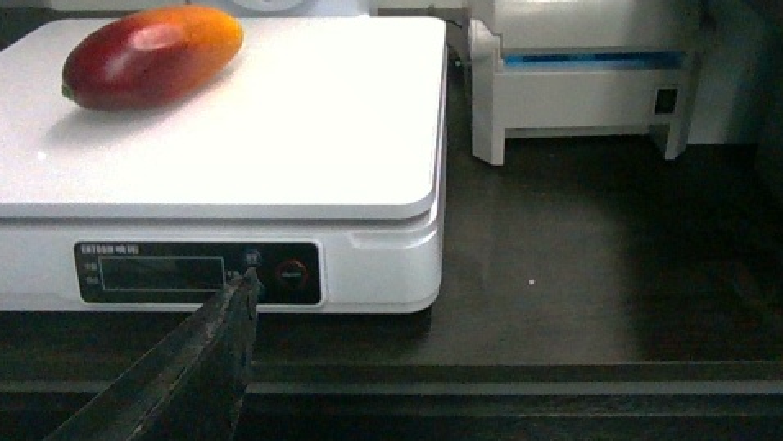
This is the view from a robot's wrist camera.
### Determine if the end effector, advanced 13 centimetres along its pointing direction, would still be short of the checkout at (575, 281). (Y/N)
Y

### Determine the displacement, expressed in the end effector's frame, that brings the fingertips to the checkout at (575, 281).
right by 6.5 centimetres, down by 21.6 centimetres and forward by 24.3 centimetres

